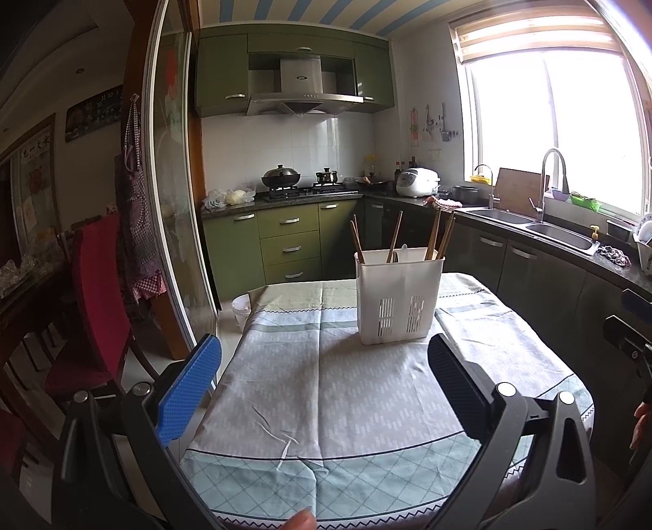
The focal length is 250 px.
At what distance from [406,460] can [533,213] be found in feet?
4.890

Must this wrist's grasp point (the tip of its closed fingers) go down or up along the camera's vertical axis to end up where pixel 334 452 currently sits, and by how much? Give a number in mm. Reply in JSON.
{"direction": "down", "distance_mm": 190}

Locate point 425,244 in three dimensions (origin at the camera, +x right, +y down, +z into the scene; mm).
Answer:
(607, -134, 1416)

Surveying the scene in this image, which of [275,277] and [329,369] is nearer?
[329,369]

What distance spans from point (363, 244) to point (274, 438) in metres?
2.001

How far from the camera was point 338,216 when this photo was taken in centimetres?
198.7

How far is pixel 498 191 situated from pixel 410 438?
1629 millimetres

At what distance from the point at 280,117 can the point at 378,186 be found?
1.134m

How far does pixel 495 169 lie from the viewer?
4.616 feet

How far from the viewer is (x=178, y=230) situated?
102.4 centimetres

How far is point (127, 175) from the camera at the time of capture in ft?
2.670

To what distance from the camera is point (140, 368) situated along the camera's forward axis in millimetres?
1234

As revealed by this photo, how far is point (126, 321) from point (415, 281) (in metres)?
1.283

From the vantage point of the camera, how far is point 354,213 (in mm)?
2021

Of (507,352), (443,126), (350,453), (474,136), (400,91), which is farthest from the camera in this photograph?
(400,91)

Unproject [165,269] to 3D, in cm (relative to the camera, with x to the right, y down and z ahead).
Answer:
(-55.0, 0.7, 74.8)

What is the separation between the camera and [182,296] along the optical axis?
0.928m

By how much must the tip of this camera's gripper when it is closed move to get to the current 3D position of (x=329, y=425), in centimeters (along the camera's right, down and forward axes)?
(0.8, 17.3, 15.2)

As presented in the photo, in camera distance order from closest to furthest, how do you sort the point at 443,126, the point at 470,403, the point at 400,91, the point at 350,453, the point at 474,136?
the point at 470,403
the point at 350,453
the point at 474,136
the point at 443,126
the point at 400,91

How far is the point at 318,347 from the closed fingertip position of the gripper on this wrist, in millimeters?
326

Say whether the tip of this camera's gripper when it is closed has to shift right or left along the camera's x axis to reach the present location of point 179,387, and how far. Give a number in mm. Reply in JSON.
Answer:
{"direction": "left", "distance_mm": 53}

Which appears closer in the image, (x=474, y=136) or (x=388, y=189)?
(x=474, y=136)

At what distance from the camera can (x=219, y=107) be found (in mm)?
1585

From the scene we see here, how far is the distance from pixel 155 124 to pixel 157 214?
0.367 metres

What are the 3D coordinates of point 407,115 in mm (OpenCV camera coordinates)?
(780, -1421, 1943)

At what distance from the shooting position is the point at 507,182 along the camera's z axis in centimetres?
122.9

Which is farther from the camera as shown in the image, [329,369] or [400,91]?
[400,91]
